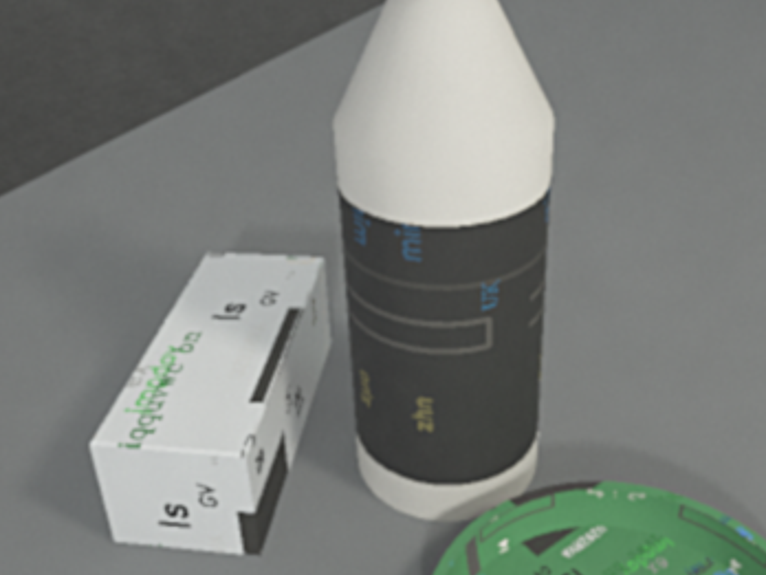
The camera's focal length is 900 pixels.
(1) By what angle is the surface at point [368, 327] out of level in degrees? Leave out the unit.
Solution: 90
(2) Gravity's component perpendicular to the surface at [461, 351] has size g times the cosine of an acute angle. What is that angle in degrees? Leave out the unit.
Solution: 90
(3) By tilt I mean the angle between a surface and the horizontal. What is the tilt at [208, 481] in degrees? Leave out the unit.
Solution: 90
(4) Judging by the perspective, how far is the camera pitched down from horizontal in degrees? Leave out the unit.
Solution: 33
